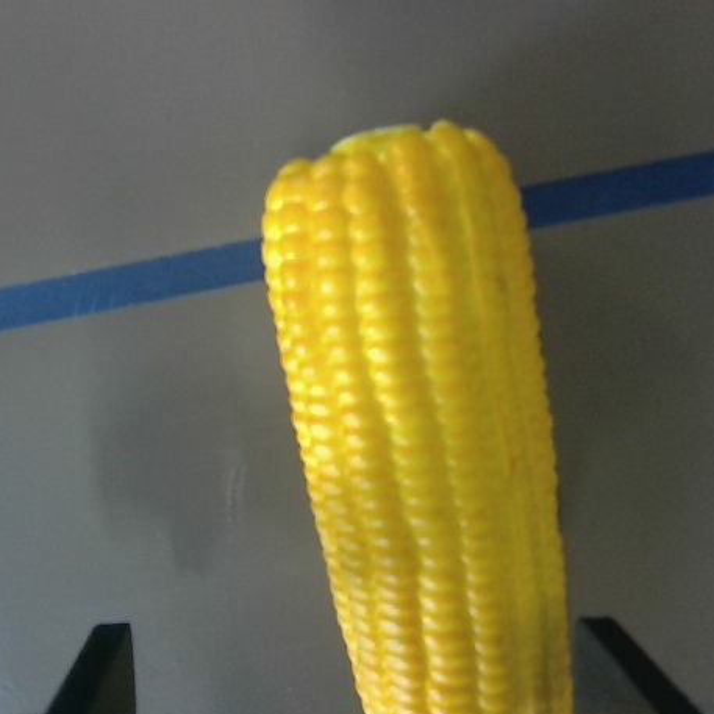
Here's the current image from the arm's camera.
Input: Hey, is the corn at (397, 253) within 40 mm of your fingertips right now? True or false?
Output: false
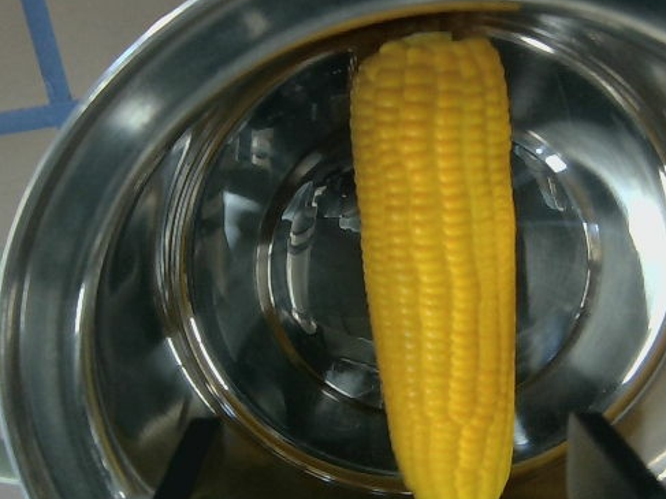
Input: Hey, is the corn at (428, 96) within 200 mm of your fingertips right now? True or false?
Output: true
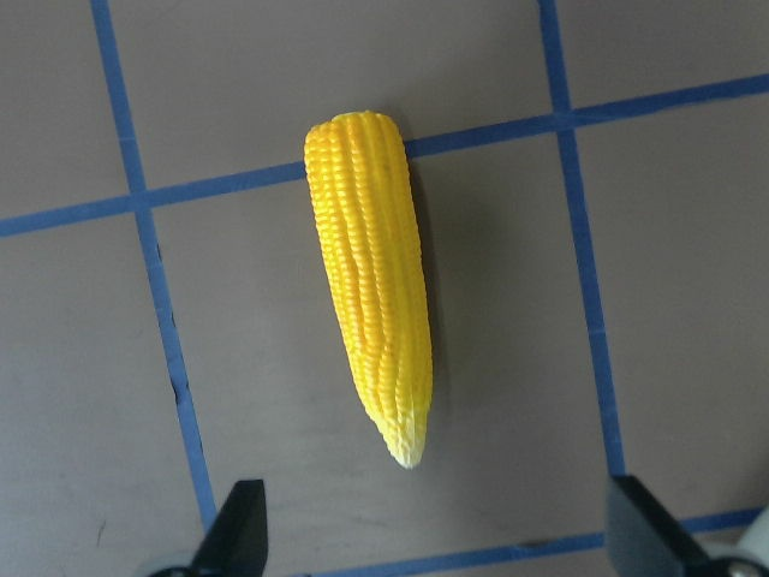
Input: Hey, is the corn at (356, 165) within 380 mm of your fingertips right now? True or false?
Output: true
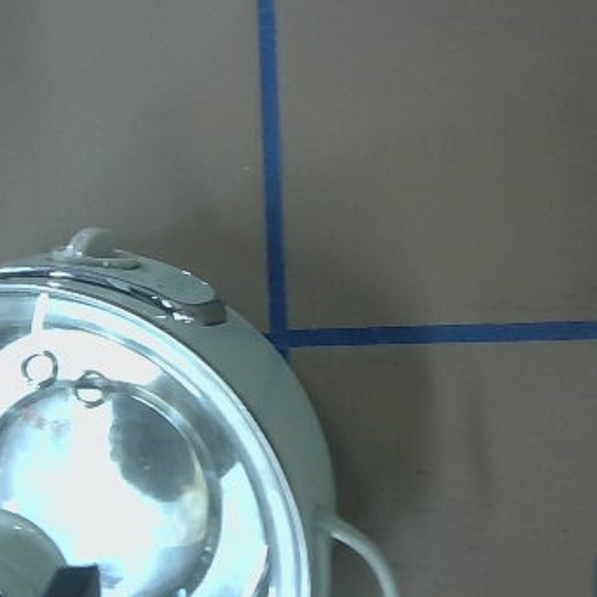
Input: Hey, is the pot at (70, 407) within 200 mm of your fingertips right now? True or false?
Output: false
